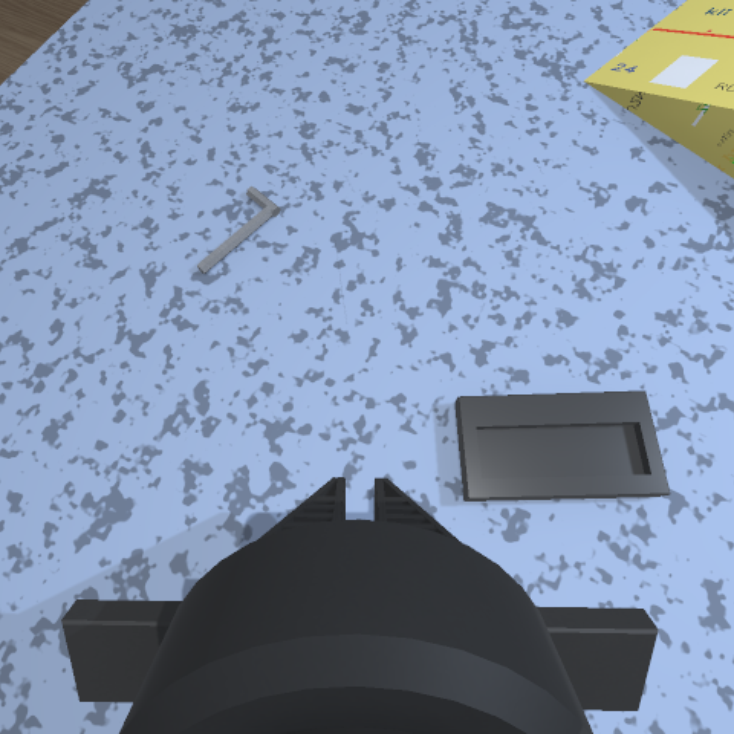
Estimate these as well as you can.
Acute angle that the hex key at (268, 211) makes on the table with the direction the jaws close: 47°
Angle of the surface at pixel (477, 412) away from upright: 90°
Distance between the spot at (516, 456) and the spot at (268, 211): 15.3 cm
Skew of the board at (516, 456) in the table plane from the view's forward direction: 87°
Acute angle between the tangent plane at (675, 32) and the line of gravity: 69°
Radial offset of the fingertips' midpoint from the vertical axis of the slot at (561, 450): 7.5 cm
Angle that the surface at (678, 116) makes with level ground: 90°
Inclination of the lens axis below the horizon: 69°
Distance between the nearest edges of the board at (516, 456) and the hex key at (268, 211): 12.0 cm
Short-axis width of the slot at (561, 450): 1.9 cm
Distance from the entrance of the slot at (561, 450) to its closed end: 0.5 cm
